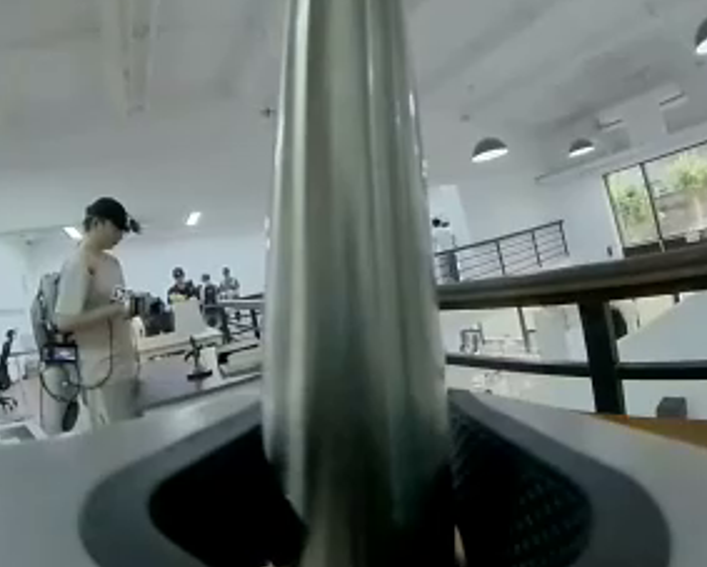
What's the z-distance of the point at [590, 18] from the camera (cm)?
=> 312.4cm.
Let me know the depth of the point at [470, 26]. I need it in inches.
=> 132.4in.
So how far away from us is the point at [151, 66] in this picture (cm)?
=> 286.5cm.
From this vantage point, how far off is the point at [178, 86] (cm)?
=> 356.9cm.
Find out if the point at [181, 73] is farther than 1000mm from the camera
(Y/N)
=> Y.
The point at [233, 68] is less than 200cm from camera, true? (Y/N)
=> N.
